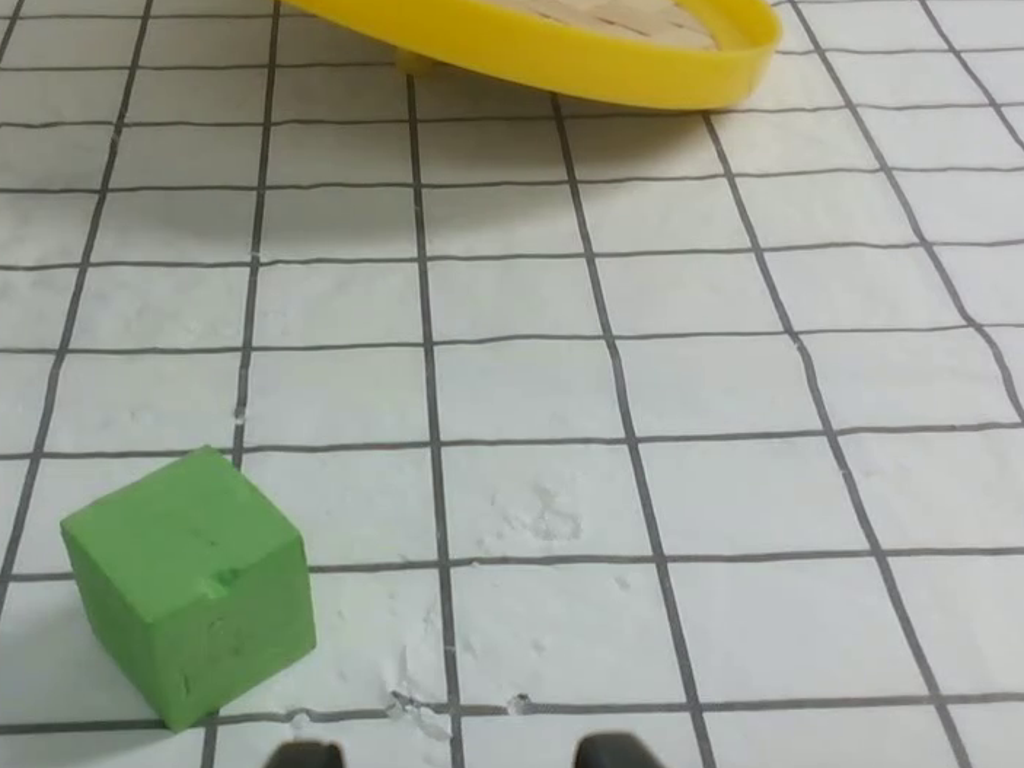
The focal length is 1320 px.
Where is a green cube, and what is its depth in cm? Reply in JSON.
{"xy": [190, 563], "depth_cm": 24.2}
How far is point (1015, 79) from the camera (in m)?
0.445
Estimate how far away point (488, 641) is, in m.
0.273
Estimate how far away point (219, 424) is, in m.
0.324
